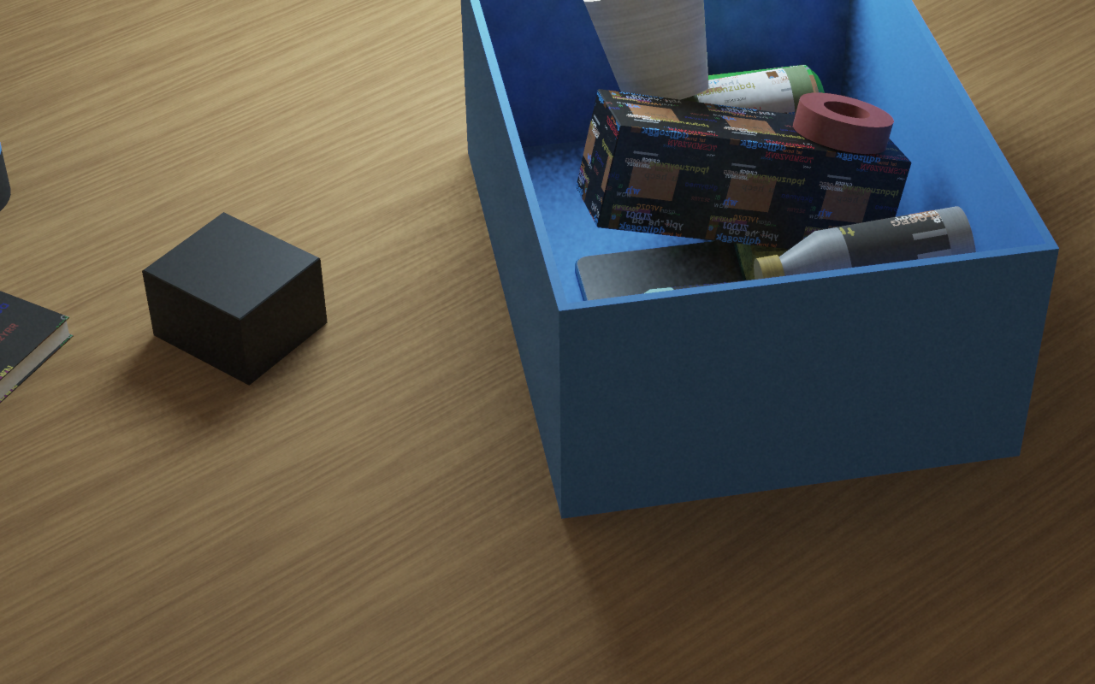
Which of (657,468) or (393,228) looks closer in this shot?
(657,468)

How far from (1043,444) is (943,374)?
0.11 m

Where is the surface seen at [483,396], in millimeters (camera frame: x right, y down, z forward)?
(-43, 36, 1375)

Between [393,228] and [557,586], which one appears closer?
[557,586]

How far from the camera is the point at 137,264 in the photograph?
4.876 feet

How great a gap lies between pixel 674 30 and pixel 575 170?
0.21 m

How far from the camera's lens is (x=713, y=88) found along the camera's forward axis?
1445 mm

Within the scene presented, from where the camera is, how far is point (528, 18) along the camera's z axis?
1.51 metres

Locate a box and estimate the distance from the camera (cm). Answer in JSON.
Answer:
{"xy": [725, 173], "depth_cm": 134.7}

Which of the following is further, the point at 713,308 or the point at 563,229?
the point at 563,229

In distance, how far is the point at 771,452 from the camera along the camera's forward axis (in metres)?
1.28

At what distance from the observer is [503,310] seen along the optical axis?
56.75 inches

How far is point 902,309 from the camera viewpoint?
4.012 ft

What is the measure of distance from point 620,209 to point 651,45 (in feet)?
0.39

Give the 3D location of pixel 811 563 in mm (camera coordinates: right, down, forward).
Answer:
(161, 135, 1256)

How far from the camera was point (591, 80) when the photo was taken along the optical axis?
1.56 metres

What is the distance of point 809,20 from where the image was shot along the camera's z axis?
1.55 meters

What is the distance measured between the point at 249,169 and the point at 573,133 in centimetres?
25.0
